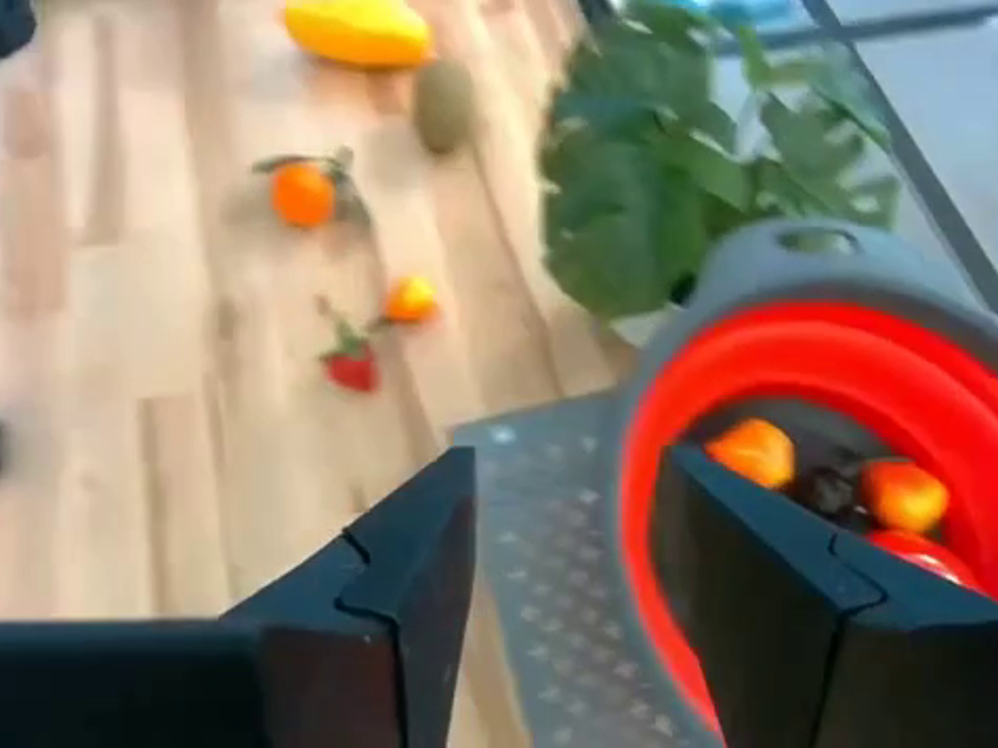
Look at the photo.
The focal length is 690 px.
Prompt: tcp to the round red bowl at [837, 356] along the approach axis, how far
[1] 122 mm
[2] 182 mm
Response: 2

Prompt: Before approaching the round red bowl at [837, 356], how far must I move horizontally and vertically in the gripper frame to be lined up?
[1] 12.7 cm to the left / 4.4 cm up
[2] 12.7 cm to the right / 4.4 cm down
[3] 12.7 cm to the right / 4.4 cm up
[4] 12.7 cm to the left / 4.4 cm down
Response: 2

